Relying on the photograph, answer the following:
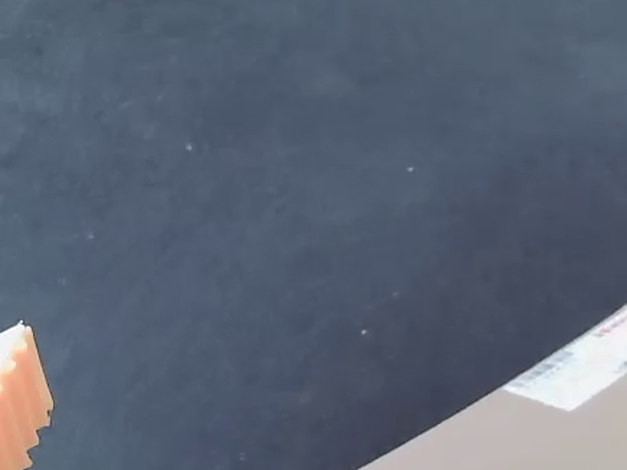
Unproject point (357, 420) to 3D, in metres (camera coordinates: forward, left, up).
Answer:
(0.350, -0.019, -0.084)

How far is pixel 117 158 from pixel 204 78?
75mm

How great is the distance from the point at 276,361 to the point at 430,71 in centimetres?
20.5

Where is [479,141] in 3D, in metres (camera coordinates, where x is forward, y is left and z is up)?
(0.435, -0.093, 0.052)

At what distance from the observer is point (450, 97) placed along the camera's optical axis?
0.453 m

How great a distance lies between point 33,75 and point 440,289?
282 mm

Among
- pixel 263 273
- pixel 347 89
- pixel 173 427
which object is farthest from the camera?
pixel 347 89

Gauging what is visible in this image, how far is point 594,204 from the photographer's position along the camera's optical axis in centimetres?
41.3

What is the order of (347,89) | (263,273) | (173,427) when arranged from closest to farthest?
(173,427), (263,273), (347,89)

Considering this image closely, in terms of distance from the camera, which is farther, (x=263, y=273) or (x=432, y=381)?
(x=263, y=273)

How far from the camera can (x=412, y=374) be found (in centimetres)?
36.2

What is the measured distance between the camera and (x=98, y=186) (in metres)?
0.418

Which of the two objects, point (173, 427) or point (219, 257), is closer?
point (173, 427)

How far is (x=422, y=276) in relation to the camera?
39.0 cm

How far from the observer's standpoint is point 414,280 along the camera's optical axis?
1.274 feet

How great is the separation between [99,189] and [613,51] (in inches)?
13.09

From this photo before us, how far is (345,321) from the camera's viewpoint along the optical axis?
376mm

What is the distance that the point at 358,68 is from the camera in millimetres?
464

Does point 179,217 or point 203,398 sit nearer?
point 203,398

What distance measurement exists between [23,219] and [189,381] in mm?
134

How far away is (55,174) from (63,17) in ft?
0.442

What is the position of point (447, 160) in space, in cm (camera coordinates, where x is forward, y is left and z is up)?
(42.8, -7.3, 4.1)

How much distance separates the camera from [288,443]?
1.127ft
